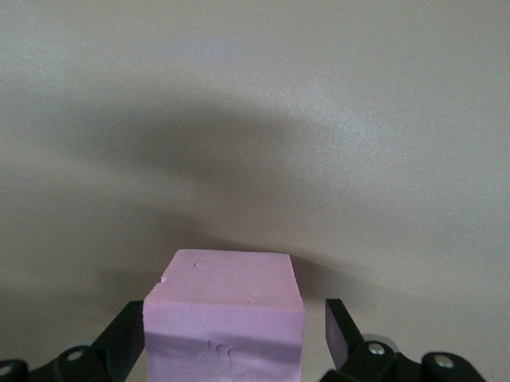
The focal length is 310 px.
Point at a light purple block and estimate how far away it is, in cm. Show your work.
Location: (224, 313)
Edge pixels: (143, 315), (304, 315)
Apparent span = 304 - 143 = 161 px
Physical span ≈ 6.2 cm
Distance = focal length · physical span / apparent span = 310 · 6.2 / 161 = 11.9 cm
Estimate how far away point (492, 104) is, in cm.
15.9
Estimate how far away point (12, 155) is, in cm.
16.5
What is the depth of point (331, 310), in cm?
13.6
